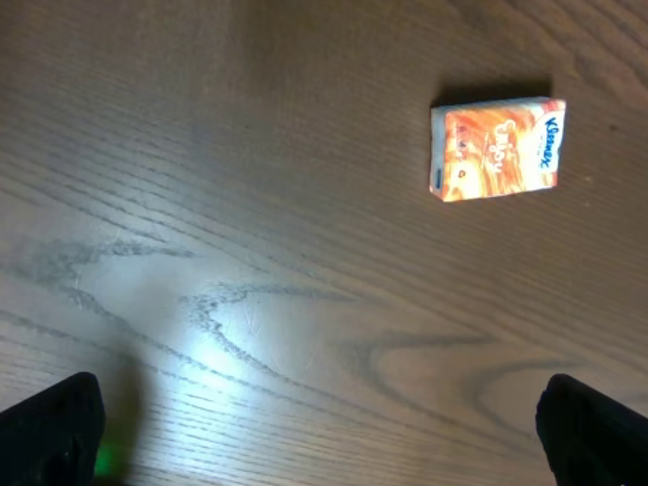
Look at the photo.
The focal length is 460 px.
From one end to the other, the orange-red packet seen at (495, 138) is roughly 0.076 m.
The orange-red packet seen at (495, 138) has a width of 0.054 m.
